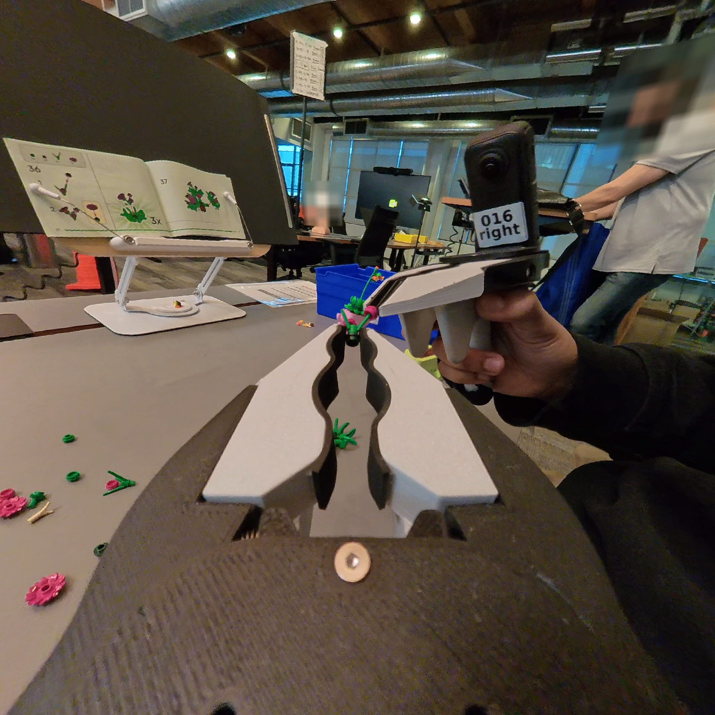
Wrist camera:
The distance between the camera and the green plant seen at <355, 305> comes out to sixteen centimetres.
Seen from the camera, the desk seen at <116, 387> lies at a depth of thirty-three centimetres.
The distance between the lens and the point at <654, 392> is twenty-five centimetres.
